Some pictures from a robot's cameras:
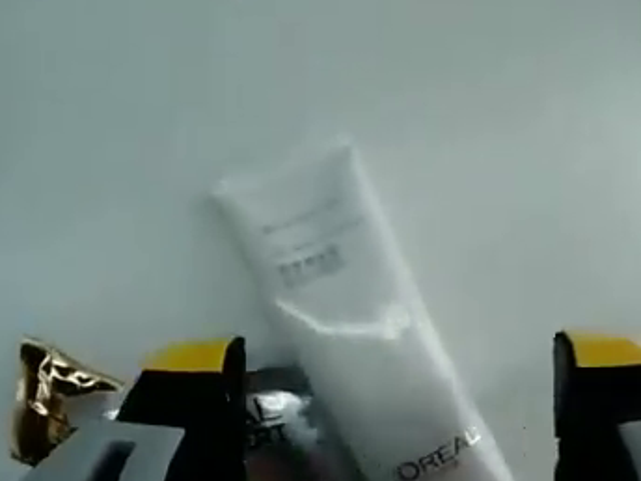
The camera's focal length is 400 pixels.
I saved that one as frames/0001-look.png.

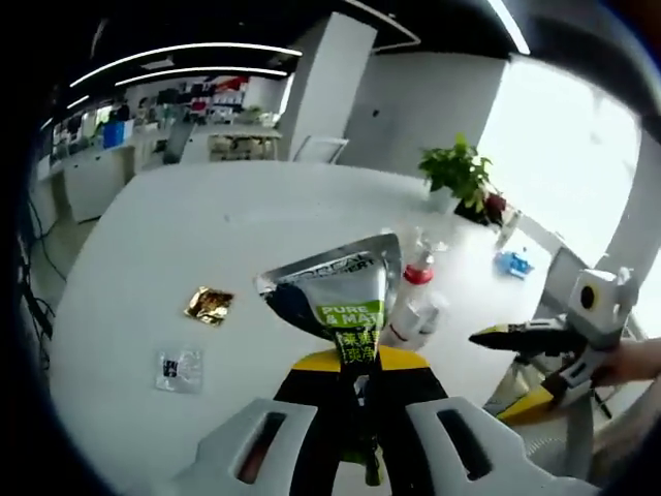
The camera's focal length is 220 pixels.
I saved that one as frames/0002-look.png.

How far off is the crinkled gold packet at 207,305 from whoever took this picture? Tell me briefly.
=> Close to 261 mm.
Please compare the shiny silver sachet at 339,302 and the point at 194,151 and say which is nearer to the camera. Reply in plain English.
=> The shiny silver sachet at 339,302, by the look of it.
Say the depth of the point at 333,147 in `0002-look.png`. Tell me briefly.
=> Depth: 1256 mm.
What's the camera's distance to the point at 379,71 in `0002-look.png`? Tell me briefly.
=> Maybe 2452 mm.
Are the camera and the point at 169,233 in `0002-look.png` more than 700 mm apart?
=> No
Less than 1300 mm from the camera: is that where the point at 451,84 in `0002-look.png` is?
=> No
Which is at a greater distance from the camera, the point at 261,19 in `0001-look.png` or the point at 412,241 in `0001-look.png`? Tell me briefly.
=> The point at 261,19 in `0001-look.png`, I'd say.
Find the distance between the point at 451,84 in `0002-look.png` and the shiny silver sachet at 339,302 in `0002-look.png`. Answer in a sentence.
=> I'd say 2928 mm.
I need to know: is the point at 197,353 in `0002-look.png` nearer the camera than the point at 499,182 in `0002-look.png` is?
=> Yes
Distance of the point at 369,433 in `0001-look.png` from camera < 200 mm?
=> Yes
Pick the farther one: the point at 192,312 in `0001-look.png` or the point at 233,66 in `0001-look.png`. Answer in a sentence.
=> The point at 233,66 in `0001-look.png` is the farther one.
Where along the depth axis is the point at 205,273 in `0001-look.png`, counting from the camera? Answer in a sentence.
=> The camera is 151 mm from the point at 205,273 in `0001-look.png`.
